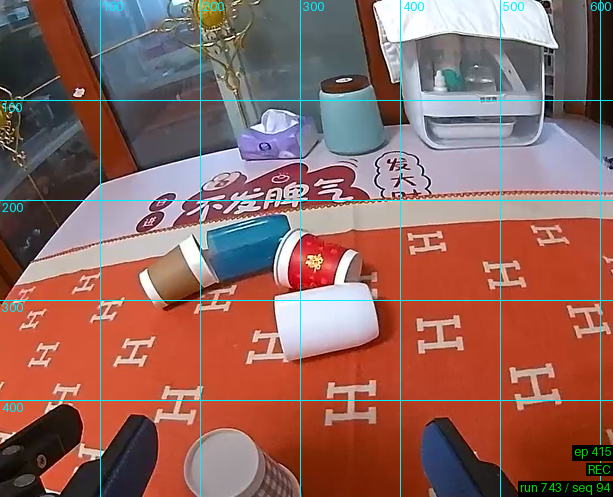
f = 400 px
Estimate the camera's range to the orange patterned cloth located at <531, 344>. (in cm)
35.2 cm
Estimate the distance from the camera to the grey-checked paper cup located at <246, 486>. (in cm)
21.6 cm
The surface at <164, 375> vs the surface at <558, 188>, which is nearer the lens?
the surface at <164, 375>
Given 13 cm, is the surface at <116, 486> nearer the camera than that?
yep
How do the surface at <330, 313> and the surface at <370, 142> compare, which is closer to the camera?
the surface at <330, 313>
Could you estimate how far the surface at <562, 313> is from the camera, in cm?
37.2 cm
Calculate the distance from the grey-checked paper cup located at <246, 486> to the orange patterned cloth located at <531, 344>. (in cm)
30.8 cm
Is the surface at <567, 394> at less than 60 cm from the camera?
yep
